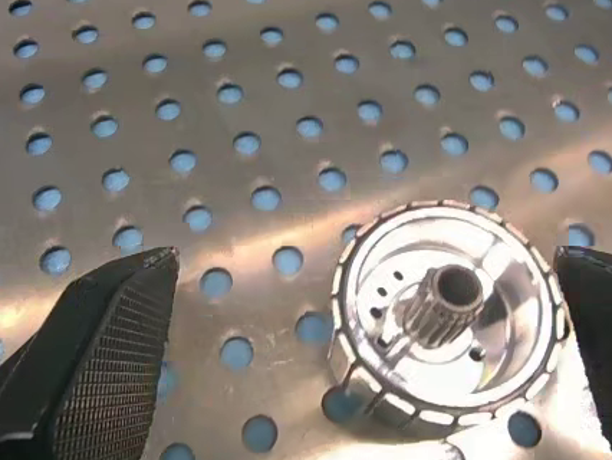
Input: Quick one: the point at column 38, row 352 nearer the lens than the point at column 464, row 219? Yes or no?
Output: Yes.
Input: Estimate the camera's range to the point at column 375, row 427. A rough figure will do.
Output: Approx. 12 centimeters.
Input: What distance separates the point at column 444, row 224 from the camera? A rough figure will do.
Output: Approx. 11 centimeters.
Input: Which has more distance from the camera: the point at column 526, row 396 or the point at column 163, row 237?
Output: The point at column 163, row 237.
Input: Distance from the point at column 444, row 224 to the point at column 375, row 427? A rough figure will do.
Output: Approx. 4 centimeters.
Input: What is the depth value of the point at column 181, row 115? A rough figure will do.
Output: Approx. 15 centimeters.
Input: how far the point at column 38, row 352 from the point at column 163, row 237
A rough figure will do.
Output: Approx. 7 centimeters.
